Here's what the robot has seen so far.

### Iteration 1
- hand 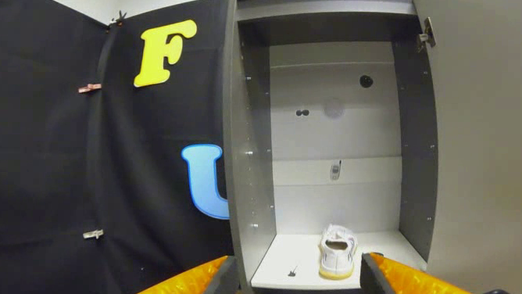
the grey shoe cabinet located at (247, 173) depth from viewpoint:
47.1 centimeters
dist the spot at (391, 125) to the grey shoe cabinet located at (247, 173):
40.9 centimeters
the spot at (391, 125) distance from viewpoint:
60.7 centimeters

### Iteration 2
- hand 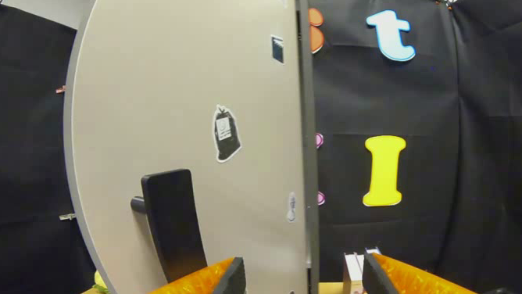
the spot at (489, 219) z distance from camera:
64.8 centimeters
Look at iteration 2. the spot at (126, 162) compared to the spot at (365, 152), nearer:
the spot at (126, 162)
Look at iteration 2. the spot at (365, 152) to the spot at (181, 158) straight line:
80.5 centimeters
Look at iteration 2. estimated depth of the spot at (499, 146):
62.7 centimeters
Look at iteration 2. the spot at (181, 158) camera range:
19.7 centimeters
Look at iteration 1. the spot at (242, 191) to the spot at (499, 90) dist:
41.9 centimeters
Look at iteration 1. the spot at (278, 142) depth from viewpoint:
68.7 centimeters
